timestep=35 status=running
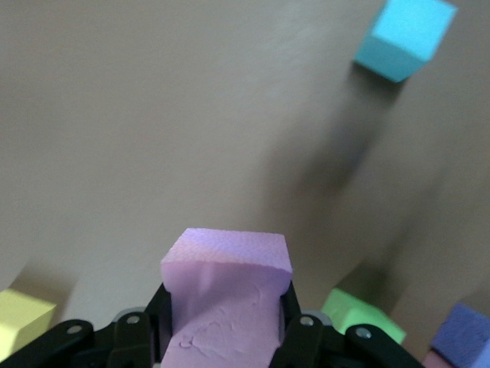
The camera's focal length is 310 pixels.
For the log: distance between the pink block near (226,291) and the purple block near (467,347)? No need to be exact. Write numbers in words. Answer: Thirteen inches
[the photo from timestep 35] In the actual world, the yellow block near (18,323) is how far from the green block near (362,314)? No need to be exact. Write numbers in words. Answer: Fourteen inches
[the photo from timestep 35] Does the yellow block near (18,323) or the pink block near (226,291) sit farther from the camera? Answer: The yellow block
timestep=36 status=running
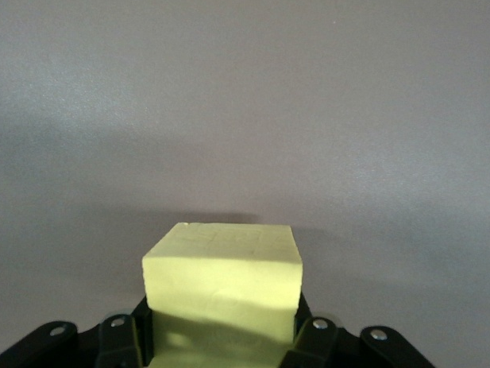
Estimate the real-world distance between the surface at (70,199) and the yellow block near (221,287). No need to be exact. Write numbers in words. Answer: Six inches
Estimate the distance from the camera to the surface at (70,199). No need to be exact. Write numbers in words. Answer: Eight inches
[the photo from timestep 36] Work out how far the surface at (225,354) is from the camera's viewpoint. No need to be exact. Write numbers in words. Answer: Five inches
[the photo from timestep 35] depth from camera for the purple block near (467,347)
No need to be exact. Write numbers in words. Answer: Twelve inches
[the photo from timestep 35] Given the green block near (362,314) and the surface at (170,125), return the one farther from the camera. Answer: The surface at (170,125)
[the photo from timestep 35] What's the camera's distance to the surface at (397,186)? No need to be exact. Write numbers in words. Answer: Fourteen inches
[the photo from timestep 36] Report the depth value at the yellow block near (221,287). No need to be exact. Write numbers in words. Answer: Five inches
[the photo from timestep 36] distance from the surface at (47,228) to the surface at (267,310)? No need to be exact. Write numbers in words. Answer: Seven inches
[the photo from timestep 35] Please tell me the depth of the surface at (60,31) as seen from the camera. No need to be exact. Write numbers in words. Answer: Fourteen inches
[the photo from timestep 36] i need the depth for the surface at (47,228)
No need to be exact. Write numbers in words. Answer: Eight inches
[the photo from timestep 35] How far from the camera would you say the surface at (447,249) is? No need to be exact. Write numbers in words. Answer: Fourteen inches
